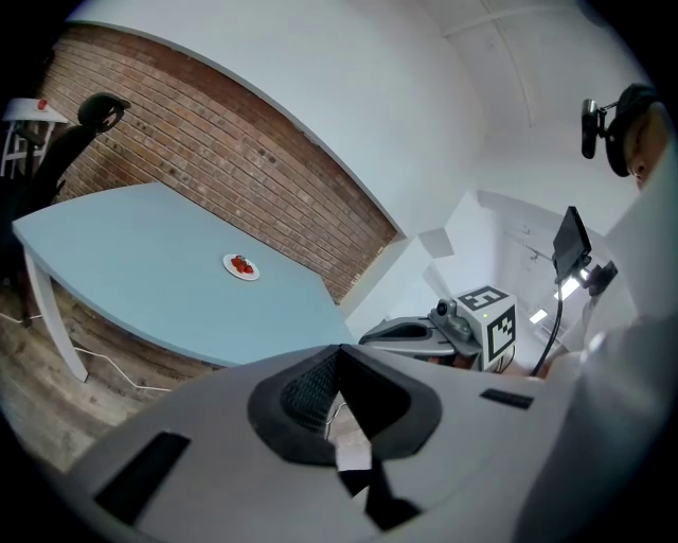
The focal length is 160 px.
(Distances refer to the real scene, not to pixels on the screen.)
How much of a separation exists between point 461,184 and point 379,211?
830mm

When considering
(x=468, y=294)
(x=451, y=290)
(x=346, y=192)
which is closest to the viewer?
(x=468, y=294)

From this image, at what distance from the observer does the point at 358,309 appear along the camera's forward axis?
1.25 meters

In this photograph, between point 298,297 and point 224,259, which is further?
point 298,297

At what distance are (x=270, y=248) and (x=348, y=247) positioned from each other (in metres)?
0.55

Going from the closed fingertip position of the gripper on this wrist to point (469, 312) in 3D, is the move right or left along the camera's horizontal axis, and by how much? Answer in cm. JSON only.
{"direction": "right", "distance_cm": 13.5}

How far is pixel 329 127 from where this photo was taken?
0.66m

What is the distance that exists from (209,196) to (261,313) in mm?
751

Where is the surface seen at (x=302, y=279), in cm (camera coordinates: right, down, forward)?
(-20.8, 6.1, 90.7)

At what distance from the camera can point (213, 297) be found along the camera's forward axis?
36.3 cm

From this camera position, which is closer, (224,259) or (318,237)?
(224,259)

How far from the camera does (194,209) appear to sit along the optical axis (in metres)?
0.62

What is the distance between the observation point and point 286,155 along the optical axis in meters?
0.76

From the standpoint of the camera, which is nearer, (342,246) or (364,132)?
(364,132)

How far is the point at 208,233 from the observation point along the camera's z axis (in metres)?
0.57

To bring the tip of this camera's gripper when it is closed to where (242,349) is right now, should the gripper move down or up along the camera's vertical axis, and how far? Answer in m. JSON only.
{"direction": "down", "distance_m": 0.131}

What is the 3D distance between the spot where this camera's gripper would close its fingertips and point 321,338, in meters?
0.49

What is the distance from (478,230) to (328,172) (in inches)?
56.08

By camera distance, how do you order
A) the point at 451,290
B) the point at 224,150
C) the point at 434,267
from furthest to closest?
the point at 451,290, the point at 434,267, the point at 224,150

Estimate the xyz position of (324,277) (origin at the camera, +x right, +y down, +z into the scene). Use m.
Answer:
(-0.107, 0.066, 1.238)

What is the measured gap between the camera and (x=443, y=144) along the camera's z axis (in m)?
0.90

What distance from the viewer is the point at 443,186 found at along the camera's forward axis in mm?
1072

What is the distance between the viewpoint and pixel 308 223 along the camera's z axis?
99.4 centimetres

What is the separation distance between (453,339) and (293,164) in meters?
1.00

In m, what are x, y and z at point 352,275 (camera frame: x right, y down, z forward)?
(0.116, 0.054, 1.335)

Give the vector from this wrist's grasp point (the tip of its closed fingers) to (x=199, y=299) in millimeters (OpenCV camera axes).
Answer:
(-354, 24, 212)

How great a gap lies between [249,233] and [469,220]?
165.8 centimetres
